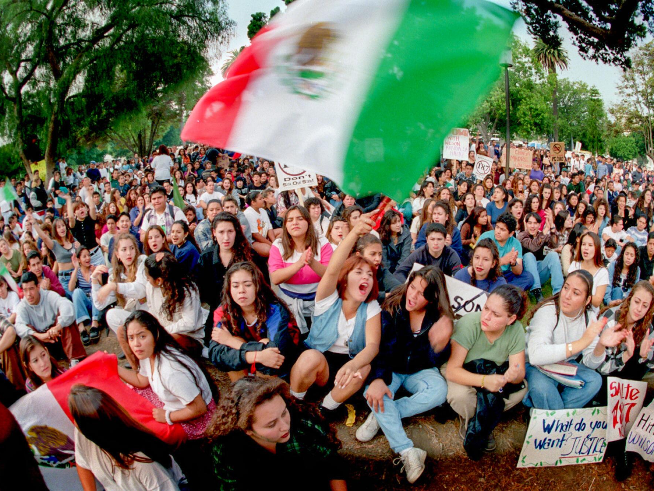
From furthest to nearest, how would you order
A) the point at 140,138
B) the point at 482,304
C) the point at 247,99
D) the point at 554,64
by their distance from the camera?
the point at 140,138, the point at 554,64, the point at 482,304, the point at 247,99

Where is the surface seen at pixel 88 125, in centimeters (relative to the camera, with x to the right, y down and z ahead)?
(-1137, -574, 2217)

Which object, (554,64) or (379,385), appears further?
(554,64)

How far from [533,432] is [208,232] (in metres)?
3.92

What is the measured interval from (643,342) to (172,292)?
3713 millimetres

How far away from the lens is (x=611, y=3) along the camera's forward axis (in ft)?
14.6

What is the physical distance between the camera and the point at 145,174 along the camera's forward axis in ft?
42.2

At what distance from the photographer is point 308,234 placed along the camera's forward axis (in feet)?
13.8

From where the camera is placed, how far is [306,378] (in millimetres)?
3203

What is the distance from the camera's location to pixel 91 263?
20.2ft

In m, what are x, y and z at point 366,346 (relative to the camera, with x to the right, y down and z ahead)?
(0.28, 0.72, 3.24)

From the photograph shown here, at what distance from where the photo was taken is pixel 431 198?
669 centimetres

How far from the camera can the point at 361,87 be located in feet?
5.98

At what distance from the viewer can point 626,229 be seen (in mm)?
8066

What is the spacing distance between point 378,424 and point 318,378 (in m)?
0.55

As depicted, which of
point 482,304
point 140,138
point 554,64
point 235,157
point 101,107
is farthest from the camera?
point 140,138

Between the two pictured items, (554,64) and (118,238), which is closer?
(118,238)

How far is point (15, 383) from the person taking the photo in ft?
11.9

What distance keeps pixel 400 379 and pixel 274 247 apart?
168 centimetres

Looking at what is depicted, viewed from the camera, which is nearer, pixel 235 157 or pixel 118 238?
pixel 118 238

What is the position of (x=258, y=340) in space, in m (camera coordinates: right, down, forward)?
(-0.49, 0.68, 3.30)

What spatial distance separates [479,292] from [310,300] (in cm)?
151

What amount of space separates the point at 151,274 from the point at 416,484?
261cm
